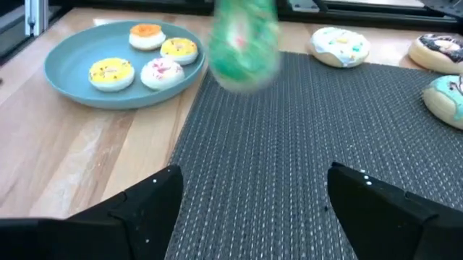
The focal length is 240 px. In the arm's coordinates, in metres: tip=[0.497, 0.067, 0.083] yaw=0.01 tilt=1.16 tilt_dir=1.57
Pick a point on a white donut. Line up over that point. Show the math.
White donut: at (338, 46)
Where the gripper would land: (242, 239)
Offset right in the image ≈ 0.133 m
Offset up in the image ≈ 0.243 m
Image right, in the arm's axes = (cos(yaw), sin(yaw)) = (cos(0.01), sin(0.01)) = (1.000, 0.010)
Image up, in the arm's axes = (-sin(yaw), cos(yaw)) = (-0.010, 1.000)
Move = offset right × image right + offset up × image up = 0.133 × (1.000, 0.010) + 0.243 × (-0.010, 1.000) = (0.131, 0.244) m
Goal = tip + move = (0.497, 0.067) + (0.131, 0.244) = (0.628, 0.311) m
Length of the move = √(0.131² + 0.244²) = 0.277 m
Lined up before the move (within 0.02 m)? 0.277 ≥ 0.02, so no
